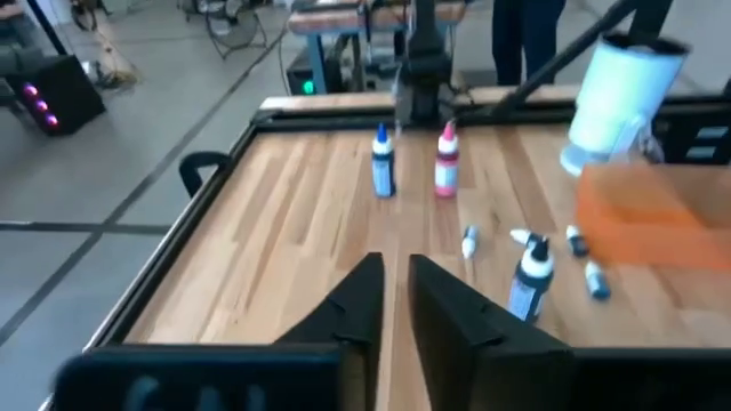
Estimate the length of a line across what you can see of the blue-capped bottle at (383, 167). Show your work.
Real size ≈ 11.0 cm
Edges: (383, 126), (383, 196)
Size in the image = 196 - 126 = 70 px
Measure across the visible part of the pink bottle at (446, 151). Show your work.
Real size ≈ 11.3 cm
Edges: (445, 197), (448, 122)
Size in the image = √((448 - 445)² + (197 - 122)²) = 75 px
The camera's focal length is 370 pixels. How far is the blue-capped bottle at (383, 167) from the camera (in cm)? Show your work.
Distance from the camera = focal length · real size / size in the image = 370 · 11.0 / 70 = 58.1 cm
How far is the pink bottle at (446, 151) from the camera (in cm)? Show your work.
Distance from the camera = focal length · real size / size in the image = 370 · 11.3 / 75 = 55.7 cm
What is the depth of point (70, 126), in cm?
285.4
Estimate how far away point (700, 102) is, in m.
0.68
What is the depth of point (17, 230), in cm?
194.4
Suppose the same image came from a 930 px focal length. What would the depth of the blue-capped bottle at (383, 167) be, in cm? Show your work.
Distance from the camera = focal length · real size / size in the image = 930 · 11.0 / 70 = 146.1 cm
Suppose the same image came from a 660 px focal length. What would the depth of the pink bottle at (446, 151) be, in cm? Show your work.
Distance from the camera = focal length · real size / size in the image = 660 · 11.3 / 75 = 99.4 cm
